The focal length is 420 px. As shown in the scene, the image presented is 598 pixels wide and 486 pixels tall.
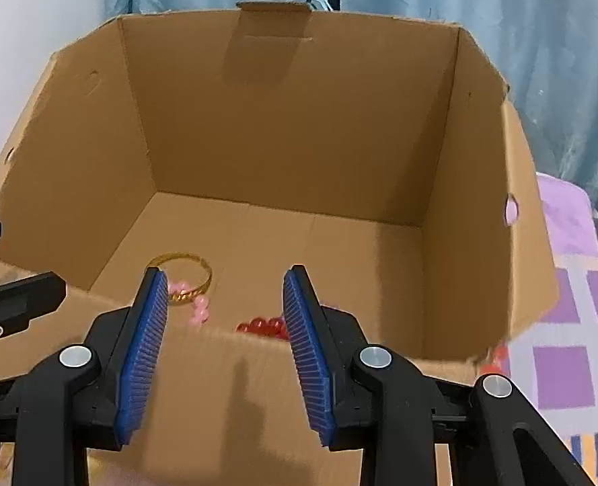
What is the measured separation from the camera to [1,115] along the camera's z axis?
0.84 metres

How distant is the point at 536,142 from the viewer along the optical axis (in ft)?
3.40

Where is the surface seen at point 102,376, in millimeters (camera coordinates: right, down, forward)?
(-37, 28, 72)

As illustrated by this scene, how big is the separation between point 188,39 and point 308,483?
347mm

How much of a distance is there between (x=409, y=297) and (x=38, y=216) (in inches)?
12.42

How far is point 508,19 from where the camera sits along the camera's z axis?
39.38 inches

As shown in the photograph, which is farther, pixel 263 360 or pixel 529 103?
pixel 529 103

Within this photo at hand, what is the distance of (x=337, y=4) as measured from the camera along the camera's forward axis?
876 mm

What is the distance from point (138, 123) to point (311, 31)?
0.666 feet

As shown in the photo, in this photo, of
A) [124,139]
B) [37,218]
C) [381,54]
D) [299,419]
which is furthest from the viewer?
[124,139]

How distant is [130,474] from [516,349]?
0.32 meters

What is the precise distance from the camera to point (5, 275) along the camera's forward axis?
0.707 feet

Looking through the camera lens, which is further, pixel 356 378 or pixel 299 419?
pixel 299 419

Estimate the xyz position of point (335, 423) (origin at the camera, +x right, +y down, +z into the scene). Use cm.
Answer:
(0.8, 3.4, 7.3)

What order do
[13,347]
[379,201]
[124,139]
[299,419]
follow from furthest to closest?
[379,201]
[124,139]
[13,347]
[299,419]

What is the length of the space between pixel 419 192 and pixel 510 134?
19.4 cm

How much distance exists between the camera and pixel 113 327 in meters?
0.09

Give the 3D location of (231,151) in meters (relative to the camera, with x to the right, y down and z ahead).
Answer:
(-0.066, -0.091, 0.400)

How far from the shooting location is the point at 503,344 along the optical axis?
0.17 meters

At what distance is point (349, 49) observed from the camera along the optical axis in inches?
12.20

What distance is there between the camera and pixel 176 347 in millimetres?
197

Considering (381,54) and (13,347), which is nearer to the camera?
(13,347)

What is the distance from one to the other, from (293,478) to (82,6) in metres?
1.36
